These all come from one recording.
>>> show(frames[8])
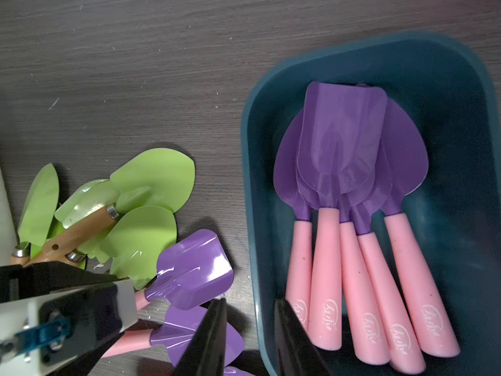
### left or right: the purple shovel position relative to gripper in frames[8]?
right

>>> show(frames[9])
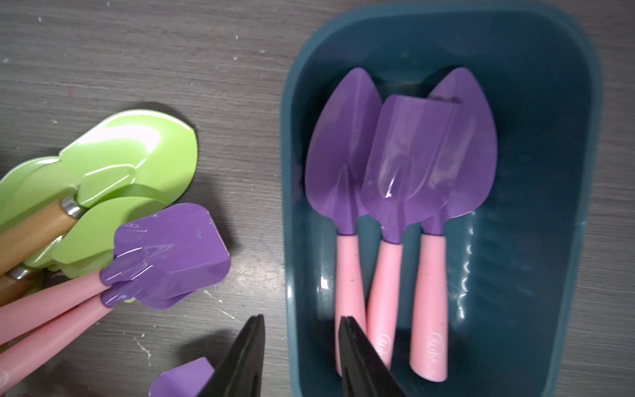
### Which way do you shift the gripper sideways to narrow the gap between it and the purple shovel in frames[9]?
right

